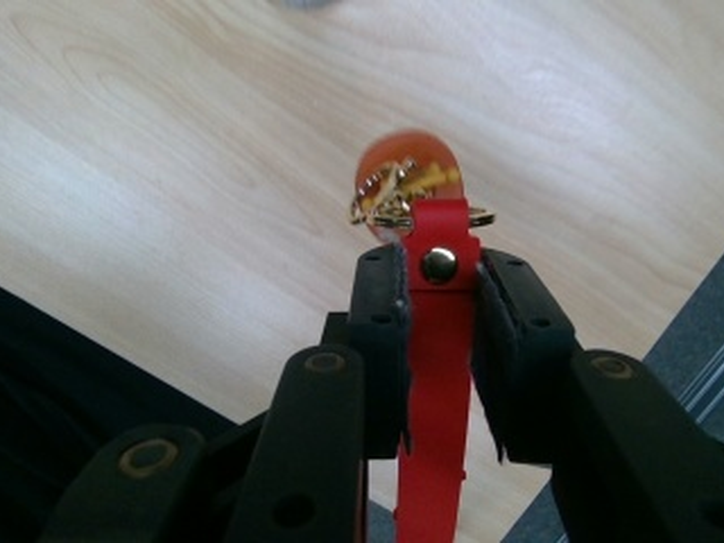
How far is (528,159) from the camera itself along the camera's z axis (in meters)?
0.30

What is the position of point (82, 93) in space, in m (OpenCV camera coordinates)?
(-0.157, -0.100, 0.288)

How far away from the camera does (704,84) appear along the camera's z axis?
29.3 cm

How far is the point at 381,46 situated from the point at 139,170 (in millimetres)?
159

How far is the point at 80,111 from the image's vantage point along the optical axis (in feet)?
0.95

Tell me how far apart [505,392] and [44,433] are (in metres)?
0.39

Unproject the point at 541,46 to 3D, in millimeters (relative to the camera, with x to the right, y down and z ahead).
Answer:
(108, -135, 287)

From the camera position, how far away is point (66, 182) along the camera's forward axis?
29.7cm

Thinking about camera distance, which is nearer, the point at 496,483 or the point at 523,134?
the point at 523,134

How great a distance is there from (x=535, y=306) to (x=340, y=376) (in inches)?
1.38

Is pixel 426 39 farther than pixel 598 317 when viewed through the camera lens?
No

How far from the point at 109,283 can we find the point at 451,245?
27.0 centimetres

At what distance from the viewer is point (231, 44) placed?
28.4 cm

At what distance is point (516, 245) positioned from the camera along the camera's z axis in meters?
0.31

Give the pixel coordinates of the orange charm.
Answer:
[406, 188]

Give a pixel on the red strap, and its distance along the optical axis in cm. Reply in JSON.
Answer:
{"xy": [437, 340], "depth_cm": 10.8}

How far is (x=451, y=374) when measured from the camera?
112 mm

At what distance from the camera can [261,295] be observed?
1.018 ft

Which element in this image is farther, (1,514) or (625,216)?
(1,514)
